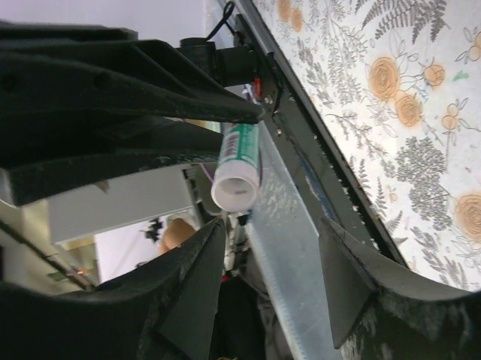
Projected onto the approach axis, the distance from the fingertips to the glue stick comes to 0.6 cm.
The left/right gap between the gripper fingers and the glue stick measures 1.5 cm to the left.
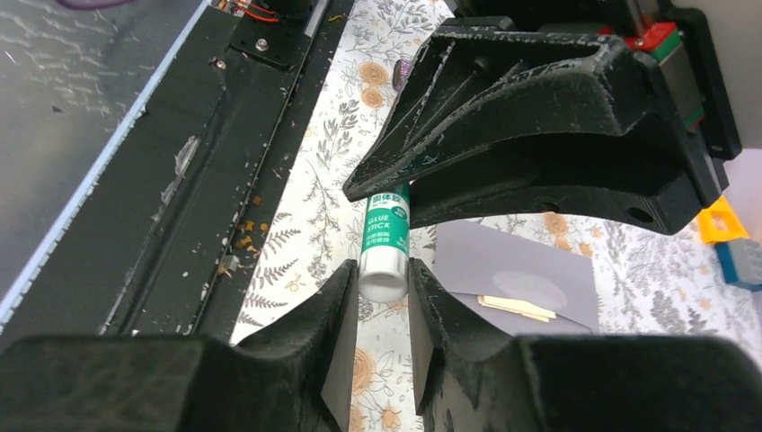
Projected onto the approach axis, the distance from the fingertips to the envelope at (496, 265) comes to 16.6 cm.
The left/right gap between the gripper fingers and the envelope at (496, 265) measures 12.9 cm to the right.
